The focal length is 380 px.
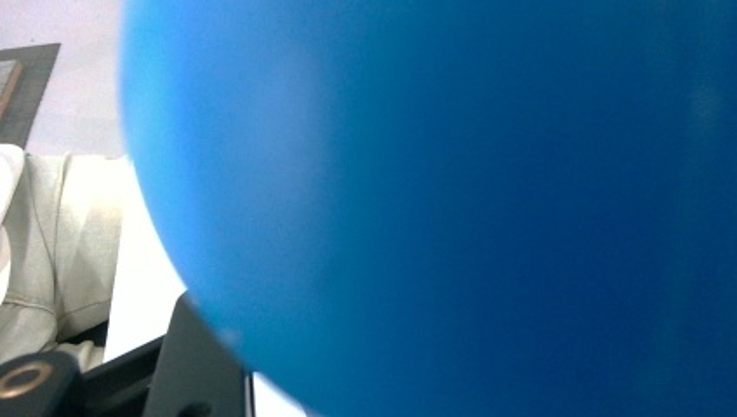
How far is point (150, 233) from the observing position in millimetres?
200

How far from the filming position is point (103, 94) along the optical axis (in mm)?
1248

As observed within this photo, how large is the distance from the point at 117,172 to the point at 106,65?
4.127 ft

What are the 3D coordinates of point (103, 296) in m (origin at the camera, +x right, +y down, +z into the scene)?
(-0.254, 0.085, 0.361)

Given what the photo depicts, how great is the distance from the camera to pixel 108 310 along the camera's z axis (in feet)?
1.214

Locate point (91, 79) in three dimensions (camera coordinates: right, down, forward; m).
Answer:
(-0.953, -0.446, 1.293)

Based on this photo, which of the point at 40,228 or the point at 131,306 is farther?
the point at 40,228

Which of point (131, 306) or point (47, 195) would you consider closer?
point (131, 306)

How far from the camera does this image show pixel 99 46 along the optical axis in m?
1.386

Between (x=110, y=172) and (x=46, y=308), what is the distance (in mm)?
135

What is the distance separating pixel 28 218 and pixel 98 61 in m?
1.330

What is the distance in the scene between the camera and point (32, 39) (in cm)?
142.3

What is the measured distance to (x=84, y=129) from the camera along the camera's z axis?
45.46 inches

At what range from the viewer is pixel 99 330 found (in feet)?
1.216

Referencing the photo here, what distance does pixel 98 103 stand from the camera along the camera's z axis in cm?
122.6

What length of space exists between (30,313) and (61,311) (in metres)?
0.032
